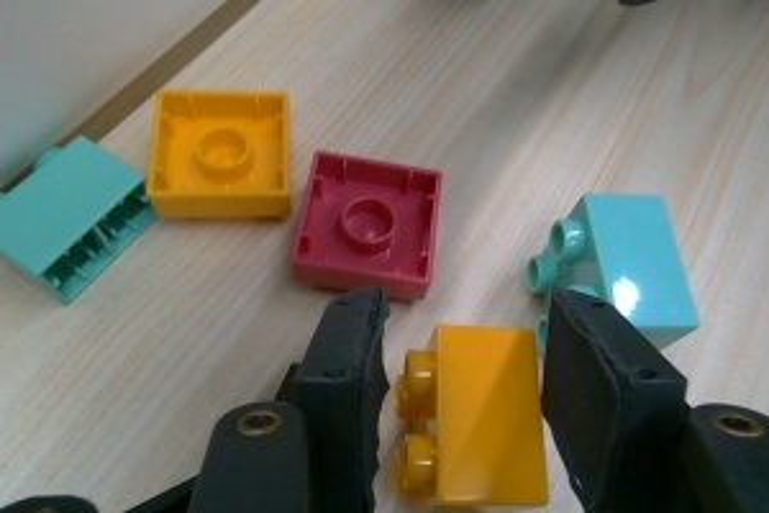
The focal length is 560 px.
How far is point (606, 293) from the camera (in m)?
0.11
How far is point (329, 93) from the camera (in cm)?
16.2
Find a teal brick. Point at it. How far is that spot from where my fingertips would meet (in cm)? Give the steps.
Where the fingertips would meet: pixel (467, 344), depth ≈ 11.4 cm
Teal brick: pixel (60, 224), depth ≈ 11.7 cm
Forward = object depth − fingertip depth = 11.7 − 11.4 = 0.3 cm
Right of the fingertips ≈ -8.6 cm
Down from the fingertips ≈ -2.5 cm
Distance = √(forward² + right² + down²) = √(0.3² + (-8.6)² + (-2.5)²) = 9.0 cm
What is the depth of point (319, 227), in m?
0.13
